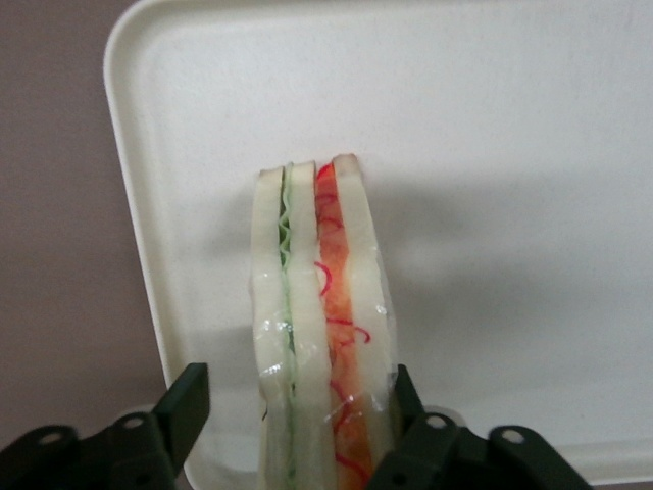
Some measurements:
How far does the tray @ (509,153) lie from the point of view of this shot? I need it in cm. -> Around 19 cm.
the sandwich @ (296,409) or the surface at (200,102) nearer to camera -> The sandwich @ (296,409).
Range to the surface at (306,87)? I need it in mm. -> Around 182 mm.
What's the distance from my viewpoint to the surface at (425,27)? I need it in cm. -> Around 18 cm.
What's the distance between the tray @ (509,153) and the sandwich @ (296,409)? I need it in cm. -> Around 15 cm.
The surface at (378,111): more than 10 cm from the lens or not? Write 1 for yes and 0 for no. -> 1
